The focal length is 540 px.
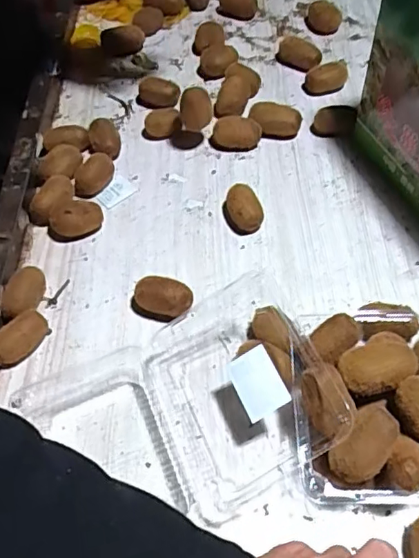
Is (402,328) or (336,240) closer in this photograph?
(402,328)

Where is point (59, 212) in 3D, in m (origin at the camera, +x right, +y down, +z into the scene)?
(-0.184, -0.083, 0.670)

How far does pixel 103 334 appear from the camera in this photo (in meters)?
0.600

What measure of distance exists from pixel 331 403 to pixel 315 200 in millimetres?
334

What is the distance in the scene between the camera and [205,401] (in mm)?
536

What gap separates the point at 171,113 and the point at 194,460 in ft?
1.731

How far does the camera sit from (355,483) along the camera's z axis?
43.6 centimetres

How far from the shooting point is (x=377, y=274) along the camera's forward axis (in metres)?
0.625

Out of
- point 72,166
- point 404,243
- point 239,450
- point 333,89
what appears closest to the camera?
point 239,450

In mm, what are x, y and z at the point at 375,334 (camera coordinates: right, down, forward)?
(168, 57, 539)

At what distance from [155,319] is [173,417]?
0.114 metres

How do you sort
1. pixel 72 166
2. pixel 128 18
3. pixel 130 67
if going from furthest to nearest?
pixel 128 18 > pixel 130 67 > pixel 72 166

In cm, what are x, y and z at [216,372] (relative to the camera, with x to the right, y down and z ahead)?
(0.7, 9.6, 55.6)

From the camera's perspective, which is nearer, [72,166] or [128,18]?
[72,166]

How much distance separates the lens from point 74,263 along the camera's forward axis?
2.178 ft

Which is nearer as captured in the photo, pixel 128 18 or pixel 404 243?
pixel 404 243

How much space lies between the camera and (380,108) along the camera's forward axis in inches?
27.73

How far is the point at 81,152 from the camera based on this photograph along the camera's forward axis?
0.772m

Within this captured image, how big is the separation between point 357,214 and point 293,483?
356 millimetres

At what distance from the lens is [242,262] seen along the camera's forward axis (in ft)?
2.136

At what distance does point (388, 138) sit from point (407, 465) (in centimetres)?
43.9

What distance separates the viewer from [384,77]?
67.4 centimetres

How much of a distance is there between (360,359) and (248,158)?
15.77 inches
